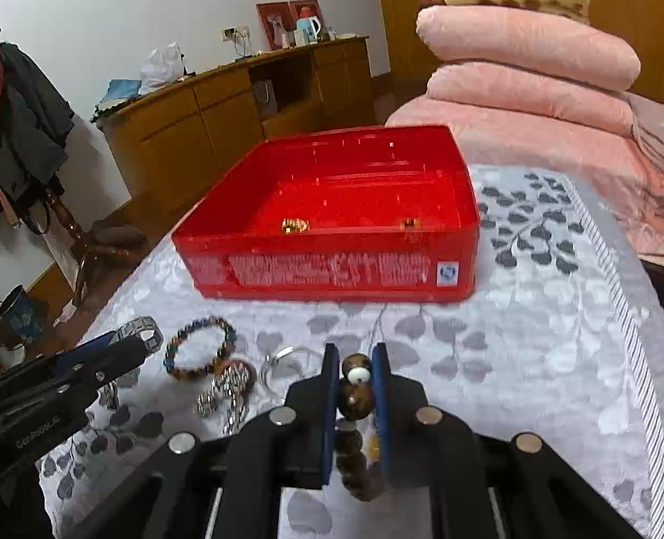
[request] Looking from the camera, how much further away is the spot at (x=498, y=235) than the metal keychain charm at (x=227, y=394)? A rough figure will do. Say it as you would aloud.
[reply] eighty-three millimetres
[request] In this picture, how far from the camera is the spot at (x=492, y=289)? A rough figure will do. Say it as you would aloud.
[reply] two hundred thirty-three millimetres
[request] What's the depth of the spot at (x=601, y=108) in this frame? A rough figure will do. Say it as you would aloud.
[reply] five hundred fifty-two millimetres
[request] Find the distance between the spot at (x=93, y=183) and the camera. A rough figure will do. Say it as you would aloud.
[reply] one thousand four hundred fifty-seven millimetres
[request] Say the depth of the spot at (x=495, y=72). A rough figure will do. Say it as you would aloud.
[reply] six hundred eighty millimetres
